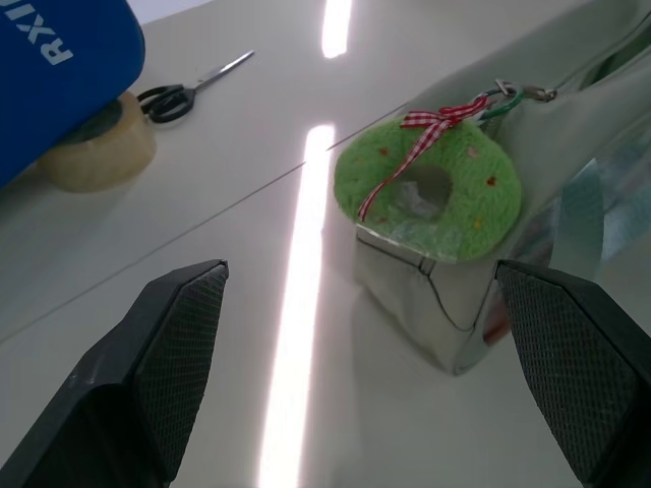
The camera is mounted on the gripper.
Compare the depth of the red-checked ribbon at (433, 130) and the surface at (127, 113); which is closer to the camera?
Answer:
the red-checked ribbon at (433, 130)
